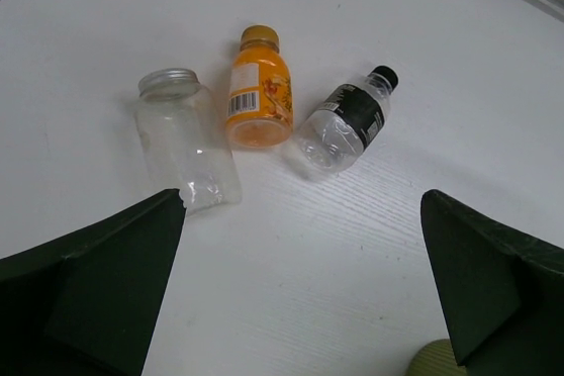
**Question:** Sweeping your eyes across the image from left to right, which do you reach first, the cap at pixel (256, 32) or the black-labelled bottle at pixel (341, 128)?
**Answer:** the cap

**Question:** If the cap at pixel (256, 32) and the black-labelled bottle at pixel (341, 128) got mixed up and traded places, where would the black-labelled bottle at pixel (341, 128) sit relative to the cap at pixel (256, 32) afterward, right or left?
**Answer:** left

